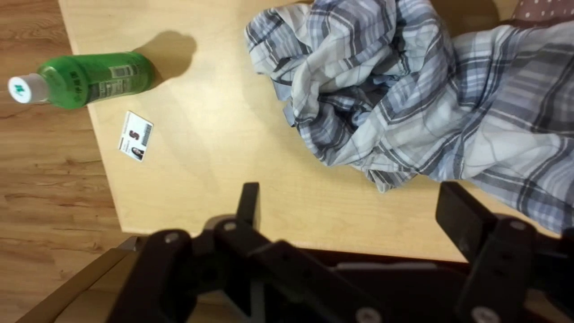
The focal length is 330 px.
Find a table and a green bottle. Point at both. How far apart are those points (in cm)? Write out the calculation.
Table: pixel (197, 179), depth ≈ 61.0 cm
Green bottle: pixel (103, 76), depth ≈ 44.8 cm
Offset across the image ≈ 17.0 cm
Depth offset = 61.0 − 44.8 = 16.2 cm
Straight-line distance = √(offset across the image² + depth offset²) = √(17.0² + 16.2²) = 23.5 cm
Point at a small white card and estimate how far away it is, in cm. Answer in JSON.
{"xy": [135, 135], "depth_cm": 61.0}
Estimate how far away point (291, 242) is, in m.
0.60
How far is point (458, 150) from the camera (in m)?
0.35
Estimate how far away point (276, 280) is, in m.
0.09
